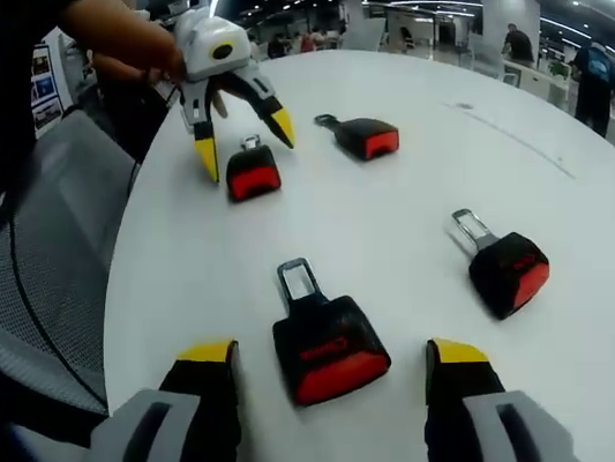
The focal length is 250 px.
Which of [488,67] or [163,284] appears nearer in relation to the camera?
[163,284]

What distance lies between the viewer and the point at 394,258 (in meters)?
0.163

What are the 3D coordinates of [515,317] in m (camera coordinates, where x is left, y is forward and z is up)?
(-0.136, 0.110, -0.056)

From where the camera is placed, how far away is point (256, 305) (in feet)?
0.511

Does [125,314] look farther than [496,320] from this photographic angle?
Yes

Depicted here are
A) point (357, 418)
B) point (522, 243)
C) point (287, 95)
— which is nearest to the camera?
point (357, 418)

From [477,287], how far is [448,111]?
0.369m

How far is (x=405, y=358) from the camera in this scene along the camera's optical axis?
4.50 inches

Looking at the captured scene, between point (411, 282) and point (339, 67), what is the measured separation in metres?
0.915

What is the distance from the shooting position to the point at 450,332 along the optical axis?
118mm

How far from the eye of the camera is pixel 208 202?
252mm

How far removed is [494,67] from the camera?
1.743 metres

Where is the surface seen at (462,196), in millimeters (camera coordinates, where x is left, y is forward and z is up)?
(-144, 195, 33)

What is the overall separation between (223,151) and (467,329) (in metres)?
0.368

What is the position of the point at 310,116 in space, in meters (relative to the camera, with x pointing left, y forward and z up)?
(-0.004, 0.391, 0.199)

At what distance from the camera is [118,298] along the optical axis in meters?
0.177

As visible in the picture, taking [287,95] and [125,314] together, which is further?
[287,95]

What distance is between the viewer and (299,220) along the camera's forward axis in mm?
207

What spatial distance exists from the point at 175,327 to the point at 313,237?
127mm

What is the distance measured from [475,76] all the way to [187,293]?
1.126 metres

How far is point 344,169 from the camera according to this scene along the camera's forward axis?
0.251m

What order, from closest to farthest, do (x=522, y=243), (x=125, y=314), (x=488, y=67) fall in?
(x=522, y=243), (x=125, y=314), (x=488, y=67)
